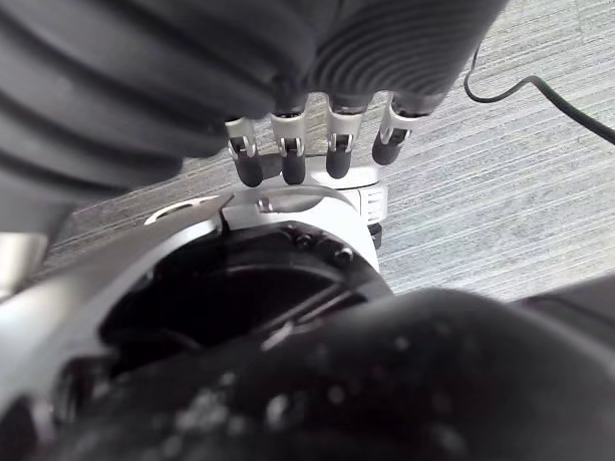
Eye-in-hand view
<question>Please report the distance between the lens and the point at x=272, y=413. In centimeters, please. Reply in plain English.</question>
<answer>The estimated depth of the point at x=272, y=413 from the camera is 4.1 cm.</answer>
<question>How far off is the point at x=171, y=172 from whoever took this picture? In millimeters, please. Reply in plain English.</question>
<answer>Measured from the camera, the point at x=171, y=172 is 73 mm away.</answer>
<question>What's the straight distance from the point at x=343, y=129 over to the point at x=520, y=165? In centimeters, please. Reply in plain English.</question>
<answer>The actual distance between the point at x=343, y=129 and the point at x=520, y=165 is close to 62.8 cm.</answer>
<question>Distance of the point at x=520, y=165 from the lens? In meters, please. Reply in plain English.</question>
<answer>The point at x=520, y=165 is at a depth of 0.626 m.</answer>
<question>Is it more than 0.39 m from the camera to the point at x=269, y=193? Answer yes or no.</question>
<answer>no</answer>
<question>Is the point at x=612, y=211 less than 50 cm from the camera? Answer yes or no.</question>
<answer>no</answer>
